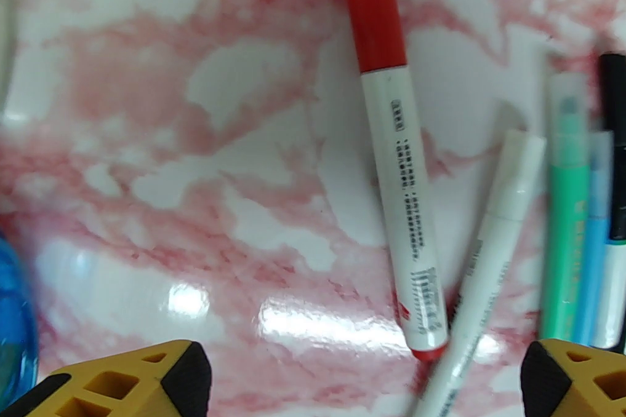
Swiping the white cap at pixel <521, 159> away from the gripper: left or right, from the camera's view?
Answer:
right
A curtain is lowered over the photo from its top edge. Which of the black cap at pixel <613, 65> or the white cap at pixel <521, 159> gets covered first?
Answer:
the black cap
